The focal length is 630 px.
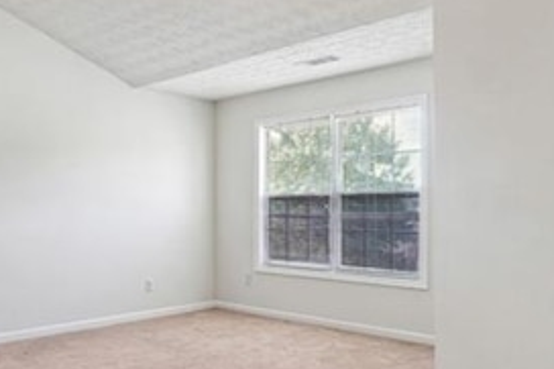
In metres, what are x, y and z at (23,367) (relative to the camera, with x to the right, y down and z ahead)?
(-1.86, 1.34, 4.36)

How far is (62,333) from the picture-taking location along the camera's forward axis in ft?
18.2

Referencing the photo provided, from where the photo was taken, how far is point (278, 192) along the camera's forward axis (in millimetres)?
6783

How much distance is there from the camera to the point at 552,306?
8.86ft

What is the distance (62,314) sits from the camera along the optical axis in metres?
5.62

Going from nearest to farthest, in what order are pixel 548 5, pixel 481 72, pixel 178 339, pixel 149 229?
pixel 548 5
pixel 481 72
pixel 178 339
pixel 149 229

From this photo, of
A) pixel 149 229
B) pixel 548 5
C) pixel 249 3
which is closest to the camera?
pixel 548 5

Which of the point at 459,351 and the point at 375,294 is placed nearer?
the point at 459,351

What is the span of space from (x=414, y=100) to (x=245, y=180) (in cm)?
213

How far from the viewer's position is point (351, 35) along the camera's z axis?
15.9 feet

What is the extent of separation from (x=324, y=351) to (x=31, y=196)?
288 centimetres

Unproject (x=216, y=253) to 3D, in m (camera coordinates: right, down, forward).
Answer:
(-0.72, 0.80, 7.22)

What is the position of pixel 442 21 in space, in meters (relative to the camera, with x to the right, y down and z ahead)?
(0.95, -0.96, 3.95)

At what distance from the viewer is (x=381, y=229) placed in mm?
5899

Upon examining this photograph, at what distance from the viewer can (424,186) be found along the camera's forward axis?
5.61m

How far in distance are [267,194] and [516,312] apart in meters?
4.05

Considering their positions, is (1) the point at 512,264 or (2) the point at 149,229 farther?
(2) the point at 149,229

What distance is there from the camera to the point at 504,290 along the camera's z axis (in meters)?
3.15

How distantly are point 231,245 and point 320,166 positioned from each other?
4.76ft

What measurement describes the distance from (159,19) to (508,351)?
11.4ft

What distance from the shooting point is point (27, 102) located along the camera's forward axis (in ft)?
17.8

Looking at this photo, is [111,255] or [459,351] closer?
[459,351]

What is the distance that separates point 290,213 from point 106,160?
1.97m
